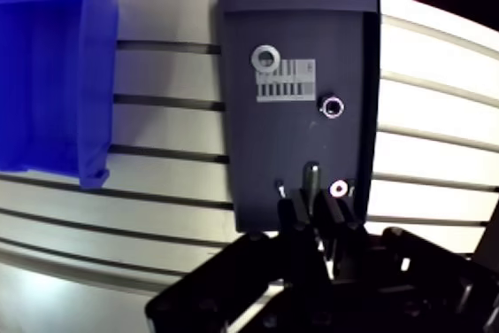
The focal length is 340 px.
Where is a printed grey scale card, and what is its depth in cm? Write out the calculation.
Position in the image: (286, 84)
Edge pixels: (256, 81), (315, 79)
Span in pixels = √((315 - 256)² + (81 - 79)²) = 59 px
Physical span ≈ 5.0 cm
Depth = focal length · physical span / span in pixels = 340 · 5.0 / 59 = 28.8 cm
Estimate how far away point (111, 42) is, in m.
0.26
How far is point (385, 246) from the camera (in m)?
0.11
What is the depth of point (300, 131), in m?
0.30
